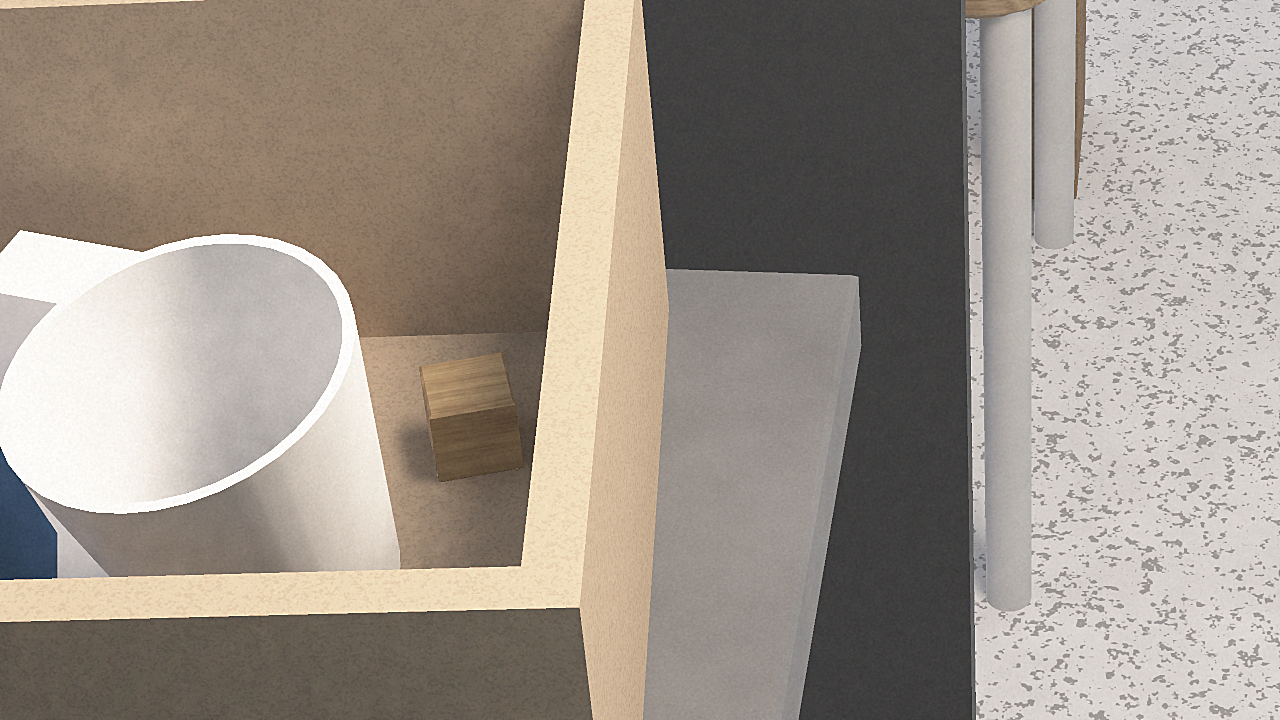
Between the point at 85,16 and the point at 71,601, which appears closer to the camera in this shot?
the point at 71,601

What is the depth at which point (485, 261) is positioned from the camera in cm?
90.6

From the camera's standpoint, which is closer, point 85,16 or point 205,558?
point 205,558

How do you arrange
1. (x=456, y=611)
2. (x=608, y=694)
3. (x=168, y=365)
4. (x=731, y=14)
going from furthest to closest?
(x=731, y=14) > (x=168, y=365) > (x=608, y=694) > (x=456, y=611)

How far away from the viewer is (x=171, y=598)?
26.15 inches

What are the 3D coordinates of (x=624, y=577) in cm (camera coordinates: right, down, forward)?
(-0.4, 5.2, 75.7)

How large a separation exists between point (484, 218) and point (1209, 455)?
123.3cm

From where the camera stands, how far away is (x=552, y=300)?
2.417 ft

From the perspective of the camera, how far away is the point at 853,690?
1.392 metres

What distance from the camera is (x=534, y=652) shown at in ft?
2.168

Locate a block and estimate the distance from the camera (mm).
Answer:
(471, 417), 858 mm

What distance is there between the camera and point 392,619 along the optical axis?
65.7 centimetres

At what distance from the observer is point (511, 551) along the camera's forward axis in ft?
2.774

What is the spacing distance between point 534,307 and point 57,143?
0.144m

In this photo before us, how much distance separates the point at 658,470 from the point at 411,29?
0.139m

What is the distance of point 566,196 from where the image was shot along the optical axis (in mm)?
770

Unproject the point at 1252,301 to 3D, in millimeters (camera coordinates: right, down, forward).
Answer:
(423, -40, 2178)

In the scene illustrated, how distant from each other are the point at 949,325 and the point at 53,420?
56.7cm
